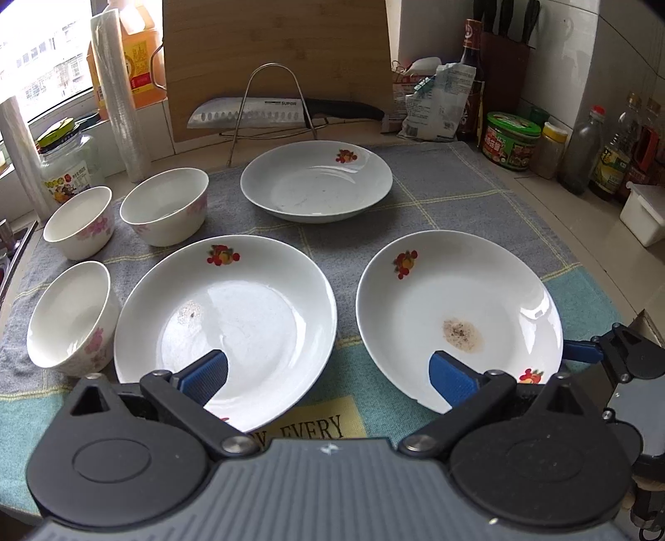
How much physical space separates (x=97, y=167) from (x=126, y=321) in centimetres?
32.4

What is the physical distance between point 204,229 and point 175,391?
0.32 metres

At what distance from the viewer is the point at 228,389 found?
0.23m

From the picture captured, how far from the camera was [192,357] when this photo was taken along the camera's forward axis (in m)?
0.26

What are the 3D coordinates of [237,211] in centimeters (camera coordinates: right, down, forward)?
(-12.0, -8.6, 38.3)

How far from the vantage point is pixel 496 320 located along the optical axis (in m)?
0.27

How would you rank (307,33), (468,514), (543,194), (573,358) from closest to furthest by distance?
1. (468,514)
2. (573,358)
3. (307,33)
4. (543,194)

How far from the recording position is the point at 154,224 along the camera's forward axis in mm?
286

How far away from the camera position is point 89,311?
261mm

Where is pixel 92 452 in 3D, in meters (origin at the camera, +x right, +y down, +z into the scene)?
(-0.054, 0.039, 0.046)

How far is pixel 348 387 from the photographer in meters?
0.24

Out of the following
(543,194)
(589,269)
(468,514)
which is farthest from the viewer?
(543,194)

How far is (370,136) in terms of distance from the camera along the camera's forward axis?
509mm

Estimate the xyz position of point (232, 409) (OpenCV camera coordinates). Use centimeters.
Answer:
(-7.3, 9.7, 21.1)

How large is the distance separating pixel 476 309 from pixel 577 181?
15.23 inches

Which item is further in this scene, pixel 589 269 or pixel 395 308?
pixel 589 269

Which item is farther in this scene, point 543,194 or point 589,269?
point 543,194

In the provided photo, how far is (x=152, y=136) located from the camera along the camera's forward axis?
0.45 m

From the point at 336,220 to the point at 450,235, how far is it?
4.82 inches

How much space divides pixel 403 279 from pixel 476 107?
394 millimetres

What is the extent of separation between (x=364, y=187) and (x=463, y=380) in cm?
32.5

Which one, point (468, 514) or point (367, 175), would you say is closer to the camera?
point (468, 514)

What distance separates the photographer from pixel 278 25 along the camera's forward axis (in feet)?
1.14
